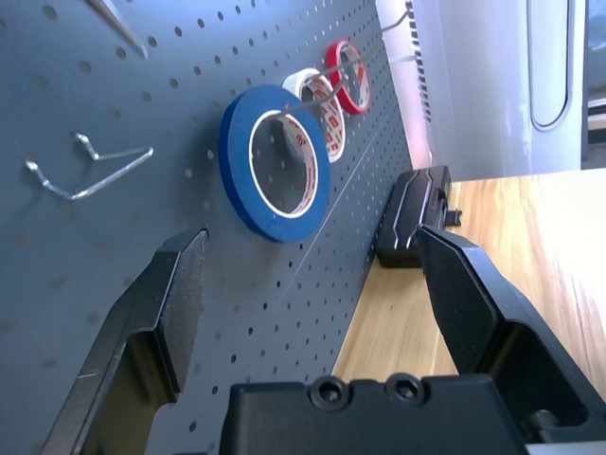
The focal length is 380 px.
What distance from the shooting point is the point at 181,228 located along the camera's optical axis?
8.62 inches

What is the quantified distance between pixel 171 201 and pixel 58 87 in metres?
0.077

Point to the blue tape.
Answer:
(275, 161)

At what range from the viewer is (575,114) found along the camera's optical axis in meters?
0.842

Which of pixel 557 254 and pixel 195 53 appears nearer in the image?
pixel 195 53

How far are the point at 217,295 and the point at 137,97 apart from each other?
12.7cm

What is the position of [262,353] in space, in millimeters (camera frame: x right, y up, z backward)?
(-30, -93, -281)

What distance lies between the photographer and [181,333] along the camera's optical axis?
0.094m

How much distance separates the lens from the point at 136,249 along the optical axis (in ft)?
0.635

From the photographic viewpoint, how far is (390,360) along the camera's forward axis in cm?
37.7

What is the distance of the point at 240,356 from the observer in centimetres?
26.0

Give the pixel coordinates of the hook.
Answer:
[83, 193]

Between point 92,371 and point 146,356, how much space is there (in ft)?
0.041

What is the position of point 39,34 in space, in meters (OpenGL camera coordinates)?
(-0.112, 0.083, -0.158)

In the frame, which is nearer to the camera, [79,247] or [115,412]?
[115,412]

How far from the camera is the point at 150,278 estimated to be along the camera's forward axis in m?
0.092

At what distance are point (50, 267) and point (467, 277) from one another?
6.36 inches

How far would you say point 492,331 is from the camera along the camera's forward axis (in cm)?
8.4

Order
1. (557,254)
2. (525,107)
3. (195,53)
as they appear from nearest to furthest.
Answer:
(195,53) → (557,254) → (525,107)
